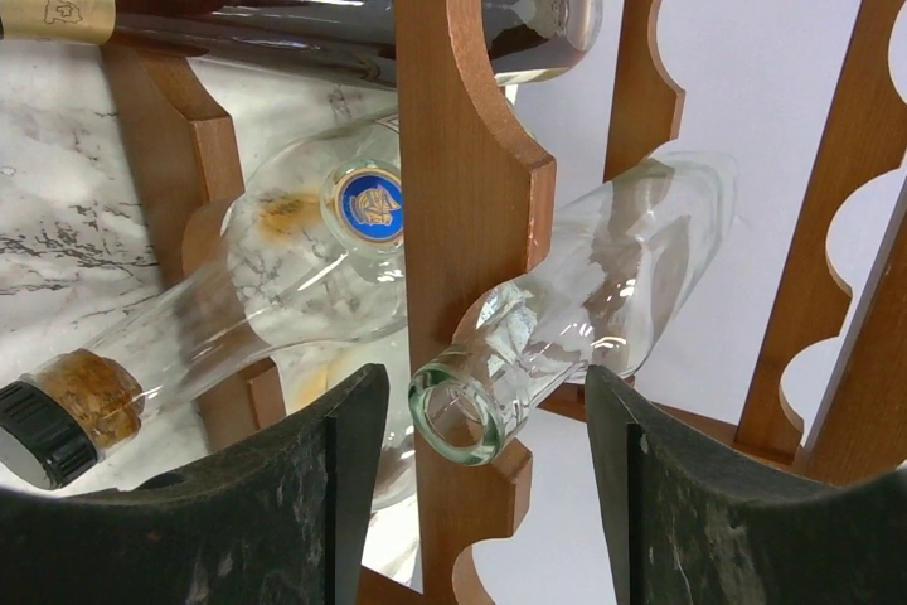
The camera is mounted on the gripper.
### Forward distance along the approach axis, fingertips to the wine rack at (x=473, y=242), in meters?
Close to 0.019 m.

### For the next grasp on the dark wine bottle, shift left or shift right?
The answer is left.

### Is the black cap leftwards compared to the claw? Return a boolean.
true

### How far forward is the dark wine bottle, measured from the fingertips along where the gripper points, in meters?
About 0.097 m, forward only.

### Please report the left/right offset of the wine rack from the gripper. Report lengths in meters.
It's 0.004 m to the left.

